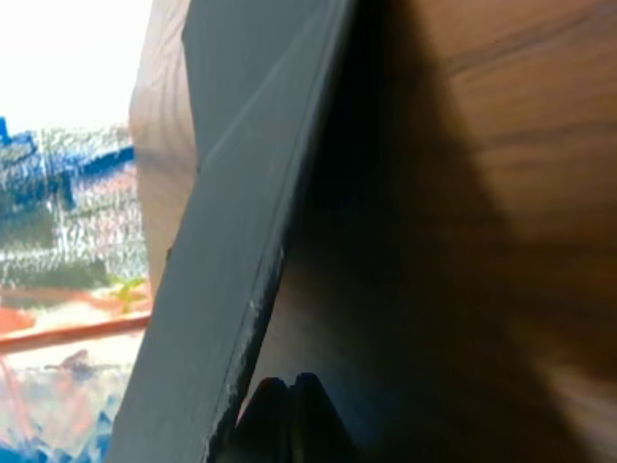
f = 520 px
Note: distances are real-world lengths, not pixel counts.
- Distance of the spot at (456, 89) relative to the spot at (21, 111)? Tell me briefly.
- approx 95 cm
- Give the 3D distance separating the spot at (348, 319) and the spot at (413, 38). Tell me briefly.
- 7 cm or so.
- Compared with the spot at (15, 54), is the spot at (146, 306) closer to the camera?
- no
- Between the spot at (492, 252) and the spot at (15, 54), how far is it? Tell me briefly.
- About 74 cm, straight-line.
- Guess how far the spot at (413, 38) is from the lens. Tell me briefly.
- Its depth is about 8 cm.
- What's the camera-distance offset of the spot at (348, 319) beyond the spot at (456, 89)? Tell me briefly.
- Around 5 cm, I think.
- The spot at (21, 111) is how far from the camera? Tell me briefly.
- Close to 85 cm.
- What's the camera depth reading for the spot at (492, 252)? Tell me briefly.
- Roughly 7 cm.
